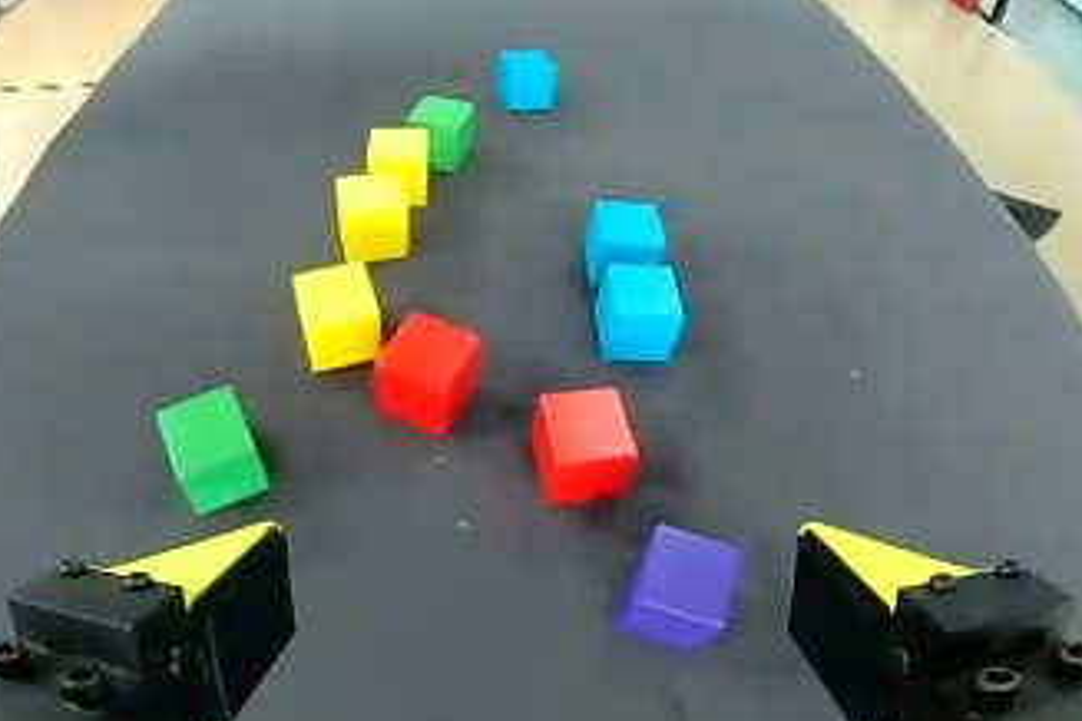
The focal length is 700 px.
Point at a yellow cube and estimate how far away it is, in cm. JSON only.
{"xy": [335, 299], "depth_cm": 26.4}
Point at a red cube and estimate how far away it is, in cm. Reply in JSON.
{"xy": [587, 454], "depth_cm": 23.1}
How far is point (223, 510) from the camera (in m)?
0.222
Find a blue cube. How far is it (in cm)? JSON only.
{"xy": [636, 296], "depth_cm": 29.0}
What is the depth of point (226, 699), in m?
0.077
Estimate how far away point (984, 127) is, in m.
2.468
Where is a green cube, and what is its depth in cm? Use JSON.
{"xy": [210, 448], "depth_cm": 20.7}
